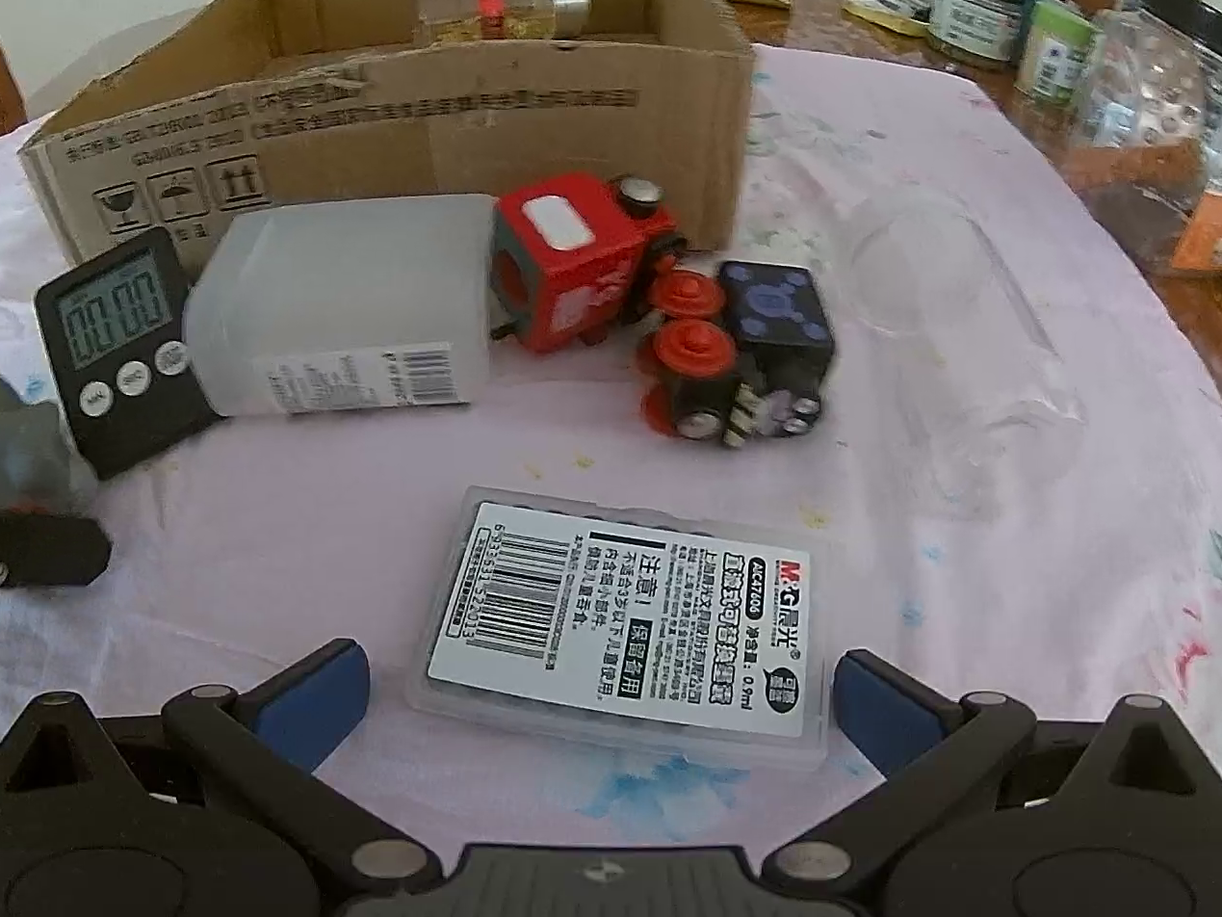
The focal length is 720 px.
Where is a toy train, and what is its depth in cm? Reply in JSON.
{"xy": [736, 353], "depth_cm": 17.5}
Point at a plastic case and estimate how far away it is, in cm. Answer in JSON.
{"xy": [442, 696], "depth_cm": 14.5}
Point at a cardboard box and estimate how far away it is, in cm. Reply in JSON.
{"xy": [298, 91], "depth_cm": 17.2}
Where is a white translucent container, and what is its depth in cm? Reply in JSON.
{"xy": [346, 304], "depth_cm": 16.4}
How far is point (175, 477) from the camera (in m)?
0.176
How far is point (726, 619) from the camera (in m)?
0.155
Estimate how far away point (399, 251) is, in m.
0.173
